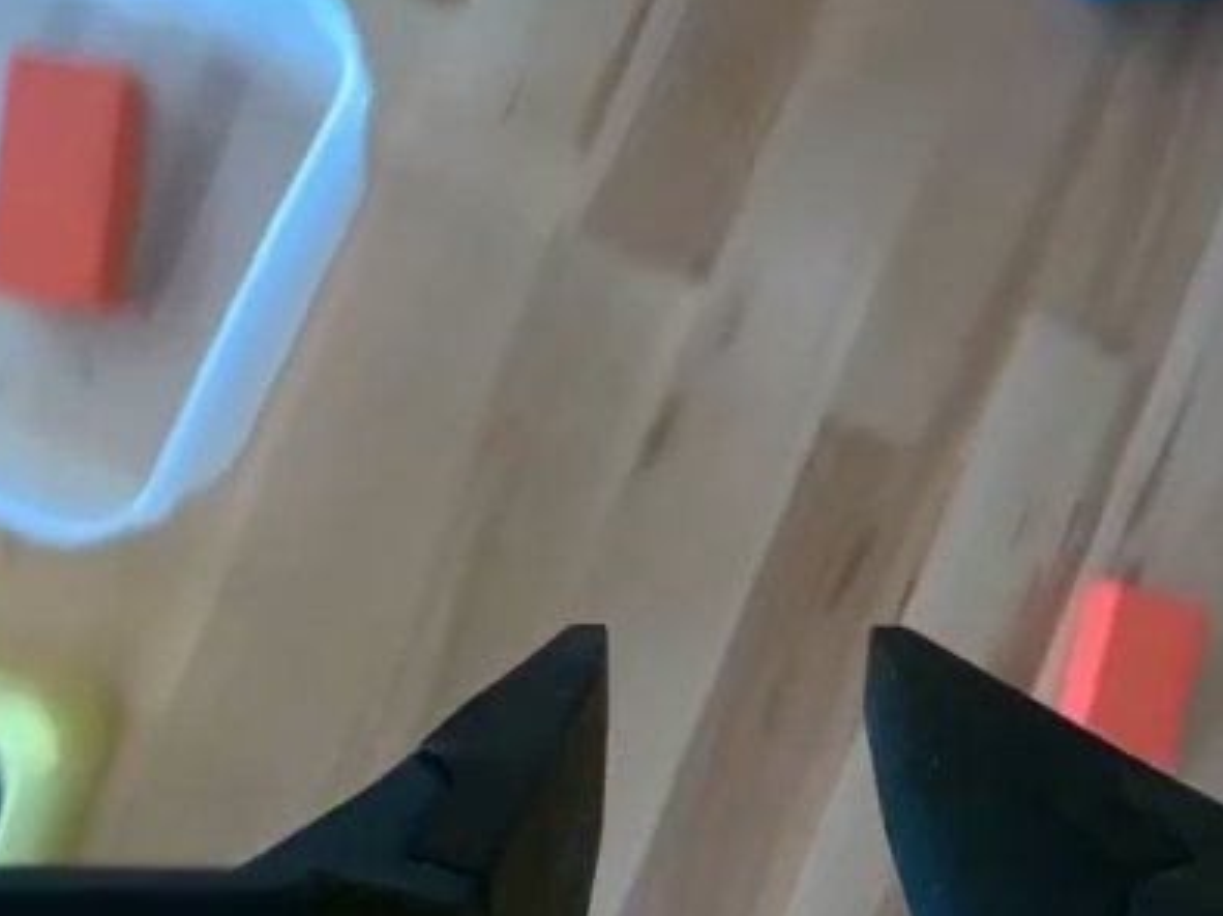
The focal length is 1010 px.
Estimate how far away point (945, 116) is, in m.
0.284
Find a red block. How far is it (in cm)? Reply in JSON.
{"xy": [72, 119], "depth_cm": 24.6}
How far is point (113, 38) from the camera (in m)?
0.261
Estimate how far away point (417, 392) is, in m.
0.272
